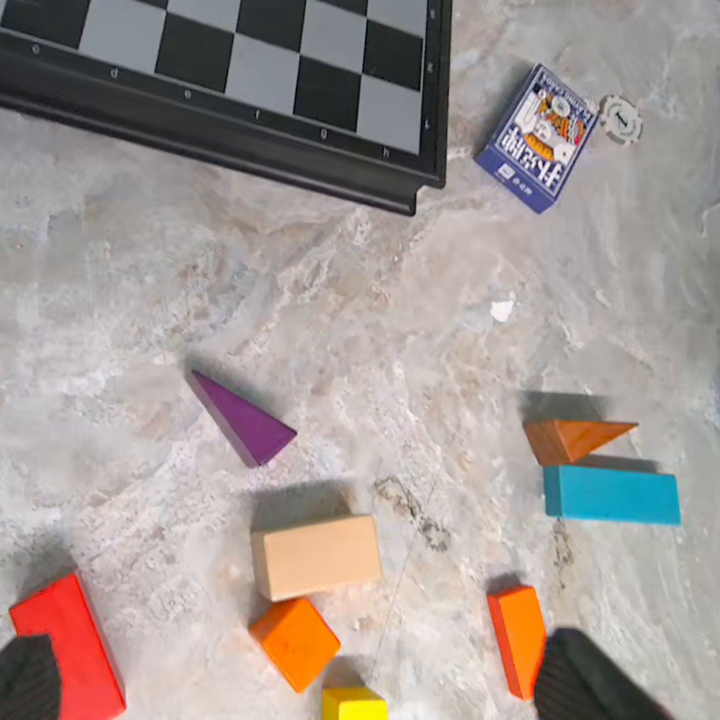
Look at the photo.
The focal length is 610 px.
<question>how long the beige block @ 314,557 in real life
In cm, please. Reply in plain English.</question>
<answer>6.3 centimeters end to end.</answer>
<question>In this picture, how far from the camera is the beige block @ 314,557 (cm)? Reply in plain English.</question>
<answer>29.7 centimeters, roughly.</answer>
<question>distance camera the yellow cube @ 355,715
In cm, please. Reply in plain English.</question>
<answer>Roughly 28.7 centimeters from the viewpoint.</answer>
